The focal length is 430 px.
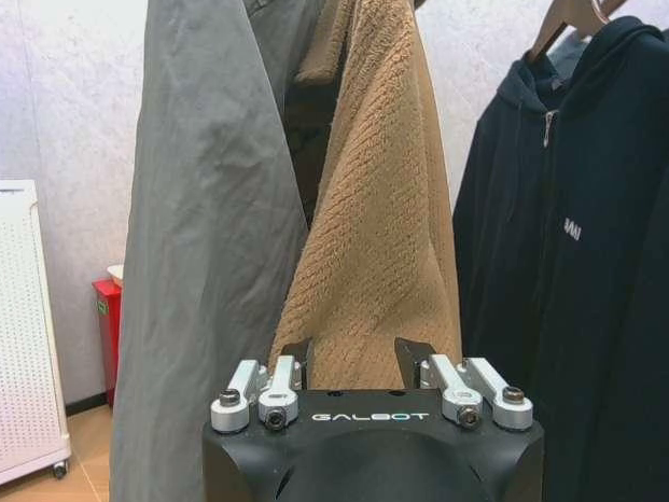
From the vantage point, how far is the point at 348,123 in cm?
20.0

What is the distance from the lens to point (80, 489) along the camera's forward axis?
4.977ft

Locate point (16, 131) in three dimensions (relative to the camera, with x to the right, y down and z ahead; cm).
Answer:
(-122.2, -45.8, 162.3)

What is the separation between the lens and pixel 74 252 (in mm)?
1815

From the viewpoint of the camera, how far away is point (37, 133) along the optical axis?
1668 millimetres

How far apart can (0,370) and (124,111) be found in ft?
3.727

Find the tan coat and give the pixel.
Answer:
[376, 207]

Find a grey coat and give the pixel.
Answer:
[204,239]

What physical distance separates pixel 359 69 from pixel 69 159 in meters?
1.936

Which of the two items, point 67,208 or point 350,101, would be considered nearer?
point 350,101

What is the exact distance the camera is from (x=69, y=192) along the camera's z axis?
1.769 metres

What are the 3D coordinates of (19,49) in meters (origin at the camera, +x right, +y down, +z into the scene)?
(-1.186, -0.763, 1.598)

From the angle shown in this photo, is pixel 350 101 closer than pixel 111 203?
Yes

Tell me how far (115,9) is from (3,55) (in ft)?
1.576

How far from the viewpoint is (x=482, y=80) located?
1866 millimetres

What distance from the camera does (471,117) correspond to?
6.293 feet

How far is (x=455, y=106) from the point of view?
77.96 inches

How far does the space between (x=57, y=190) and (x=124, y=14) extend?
807mm

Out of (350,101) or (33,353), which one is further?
(33,353)
